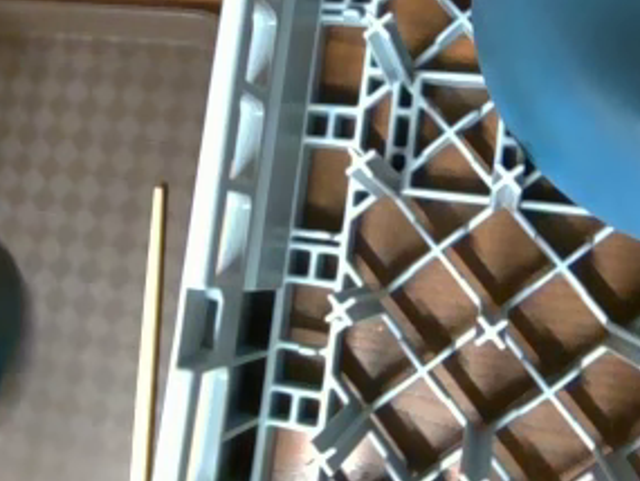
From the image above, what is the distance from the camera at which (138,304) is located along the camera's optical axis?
38.0 centimetres

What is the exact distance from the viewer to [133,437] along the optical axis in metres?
0.38

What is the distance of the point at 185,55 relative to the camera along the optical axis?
0.38 metres

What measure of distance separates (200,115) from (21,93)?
0.11m

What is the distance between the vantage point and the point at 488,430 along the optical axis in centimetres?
31.9

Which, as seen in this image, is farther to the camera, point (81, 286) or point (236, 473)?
point (81, 286)

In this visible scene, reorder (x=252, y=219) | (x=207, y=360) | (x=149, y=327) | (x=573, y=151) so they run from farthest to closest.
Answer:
(x=149, y=327) → (x=252, y=219) → (x=207, y=360) → (x=573, y=151)

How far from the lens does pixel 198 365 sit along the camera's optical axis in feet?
0.91

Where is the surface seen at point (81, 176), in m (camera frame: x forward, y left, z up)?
(0.390, 0.129, 0.035)

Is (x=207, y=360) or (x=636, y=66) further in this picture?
(x=207, y=360)

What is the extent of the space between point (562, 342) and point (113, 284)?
0.22m

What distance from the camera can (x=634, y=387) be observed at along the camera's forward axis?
0.33m

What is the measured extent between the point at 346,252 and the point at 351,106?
2.81 inches

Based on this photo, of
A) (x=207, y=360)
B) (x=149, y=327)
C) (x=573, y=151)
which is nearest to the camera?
(x=573, y=151)

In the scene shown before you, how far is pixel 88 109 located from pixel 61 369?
14.0 cm

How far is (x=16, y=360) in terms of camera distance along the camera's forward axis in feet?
1.30

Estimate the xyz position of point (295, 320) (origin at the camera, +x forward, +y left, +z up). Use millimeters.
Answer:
(360, 12, -38)

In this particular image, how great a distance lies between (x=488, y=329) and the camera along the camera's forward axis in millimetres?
329

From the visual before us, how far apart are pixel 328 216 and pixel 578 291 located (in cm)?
11.8

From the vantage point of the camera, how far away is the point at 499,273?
34.0cm

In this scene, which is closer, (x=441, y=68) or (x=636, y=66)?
(x=636, y=66)

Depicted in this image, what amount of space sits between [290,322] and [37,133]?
17.8 cm

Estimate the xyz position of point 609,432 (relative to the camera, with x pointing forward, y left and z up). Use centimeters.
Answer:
(33.0, -12.7, -8.3)
